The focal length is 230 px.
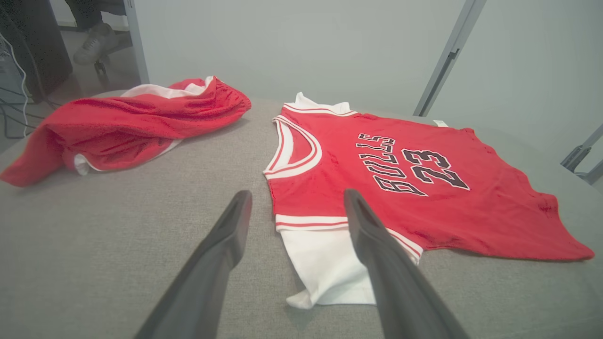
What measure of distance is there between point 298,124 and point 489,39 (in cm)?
82.9

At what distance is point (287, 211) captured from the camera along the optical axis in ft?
0.807

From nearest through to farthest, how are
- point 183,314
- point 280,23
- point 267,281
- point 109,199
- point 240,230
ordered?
point 183,314 → point 240,230 → point 267,281 → point 109,199 → point 280,23

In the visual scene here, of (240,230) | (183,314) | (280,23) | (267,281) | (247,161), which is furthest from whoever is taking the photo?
(280,23)

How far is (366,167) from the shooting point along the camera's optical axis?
1.078 ft

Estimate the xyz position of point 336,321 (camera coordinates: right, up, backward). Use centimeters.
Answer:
(3.1, -12.1, -19.7)

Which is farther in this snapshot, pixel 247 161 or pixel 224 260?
pixel 247 161

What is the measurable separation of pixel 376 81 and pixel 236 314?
0.838 meters

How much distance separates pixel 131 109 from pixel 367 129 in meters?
0.363

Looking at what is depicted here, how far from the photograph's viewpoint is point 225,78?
76.0 centimetres

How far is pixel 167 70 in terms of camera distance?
0.730 m

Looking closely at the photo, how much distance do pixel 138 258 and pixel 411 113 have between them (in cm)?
97.2

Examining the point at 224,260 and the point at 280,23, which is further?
the point at 280,23

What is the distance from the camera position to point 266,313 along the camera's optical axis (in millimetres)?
191

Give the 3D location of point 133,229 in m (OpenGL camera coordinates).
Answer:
(-0.160, -0.046, -0.218)

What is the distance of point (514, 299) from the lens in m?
0.234

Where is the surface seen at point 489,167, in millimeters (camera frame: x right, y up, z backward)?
(325, 22, -387)

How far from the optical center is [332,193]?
279 mm

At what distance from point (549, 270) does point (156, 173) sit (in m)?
0.488

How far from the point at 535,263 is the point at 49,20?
204.5 centimetres

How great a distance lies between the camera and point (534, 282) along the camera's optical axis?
250mm

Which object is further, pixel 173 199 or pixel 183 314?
pixel 173 199

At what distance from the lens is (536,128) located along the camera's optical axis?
3.324 feet
